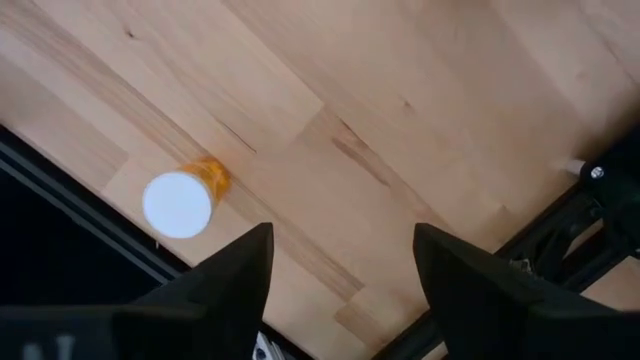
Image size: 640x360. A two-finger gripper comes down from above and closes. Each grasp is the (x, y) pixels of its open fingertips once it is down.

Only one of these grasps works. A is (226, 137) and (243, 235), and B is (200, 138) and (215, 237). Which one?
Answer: B

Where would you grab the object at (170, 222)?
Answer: [[159, 158], [226, 222]]

